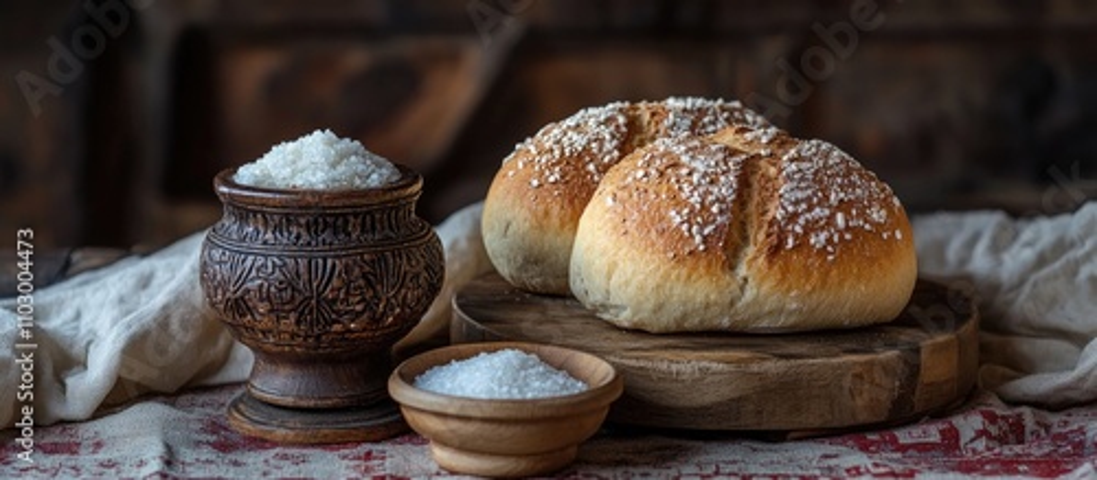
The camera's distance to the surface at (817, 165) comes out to 4.3 feet.
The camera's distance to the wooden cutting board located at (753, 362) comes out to 4.1 feet.
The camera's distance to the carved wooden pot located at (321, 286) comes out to 4.0 feet.
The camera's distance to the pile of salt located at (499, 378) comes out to 3.9 feet.
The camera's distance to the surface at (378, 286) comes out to 4.1 feet.
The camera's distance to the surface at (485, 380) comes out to 3.9 feet.
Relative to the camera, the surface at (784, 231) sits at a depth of 4.2 feet.
